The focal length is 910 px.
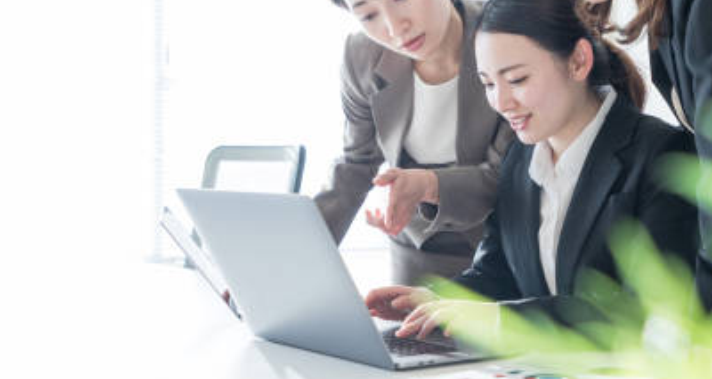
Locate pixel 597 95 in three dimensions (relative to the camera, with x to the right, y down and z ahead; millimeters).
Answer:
(437, -171, 1636)

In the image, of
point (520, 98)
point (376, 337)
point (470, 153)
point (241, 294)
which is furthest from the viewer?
point (470, 153)

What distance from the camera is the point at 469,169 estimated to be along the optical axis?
67.0 inches

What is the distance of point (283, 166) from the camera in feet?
8.23

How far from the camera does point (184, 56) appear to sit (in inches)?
147

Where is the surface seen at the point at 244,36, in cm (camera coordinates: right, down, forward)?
(-47, -65, 381)

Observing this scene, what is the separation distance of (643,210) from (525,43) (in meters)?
0.37

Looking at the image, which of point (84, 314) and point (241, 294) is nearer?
point (241, 294)

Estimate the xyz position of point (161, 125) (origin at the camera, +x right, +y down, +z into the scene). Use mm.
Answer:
(-803, -264, 3727)

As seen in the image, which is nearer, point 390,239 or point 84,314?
point 84,314

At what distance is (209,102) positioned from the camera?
378cm

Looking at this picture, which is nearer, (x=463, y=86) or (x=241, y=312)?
(x=241, y=312)

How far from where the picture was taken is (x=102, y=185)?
357 cm

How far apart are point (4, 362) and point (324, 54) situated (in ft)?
9.53

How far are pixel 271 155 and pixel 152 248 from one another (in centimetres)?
138

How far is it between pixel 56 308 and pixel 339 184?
0.65 m

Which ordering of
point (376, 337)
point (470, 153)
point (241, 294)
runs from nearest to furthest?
1. point (376, 337)
2. point (241, 294)
3. point (470, 153)

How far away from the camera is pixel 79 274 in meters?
2.29

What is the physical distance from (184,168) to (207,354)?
257 cm

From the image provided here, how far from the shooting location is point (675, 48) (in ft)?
3.88

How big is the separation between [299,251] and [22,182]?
2612 mm

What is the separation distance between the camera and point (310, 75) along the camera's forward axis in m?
3.96

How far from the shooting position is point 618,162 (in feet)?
4.76
